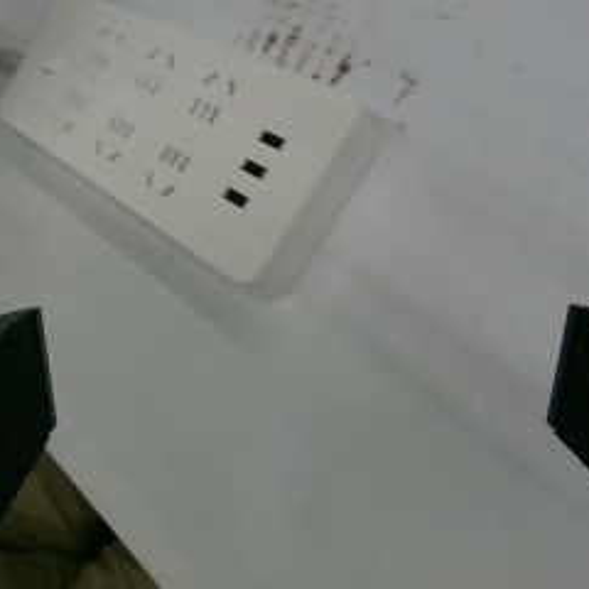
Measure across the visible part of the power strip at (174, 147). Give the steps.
Real size ~ 8.4 cm
Edges: (137, 213), (230, 51)
Size in pixels = sqrt((230 - 137)**2 + (213 - 51)**2) = 187 px
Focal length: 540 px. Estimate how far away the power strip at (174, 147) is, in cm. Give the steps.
Distance from the camera = focal length * real size / size in pixels = 540 * 8.4 / 187 = 24.3 cm
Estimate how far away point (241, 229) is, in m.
0.217
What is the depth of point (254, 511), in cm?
21.9
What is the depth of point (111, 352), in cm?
27.2
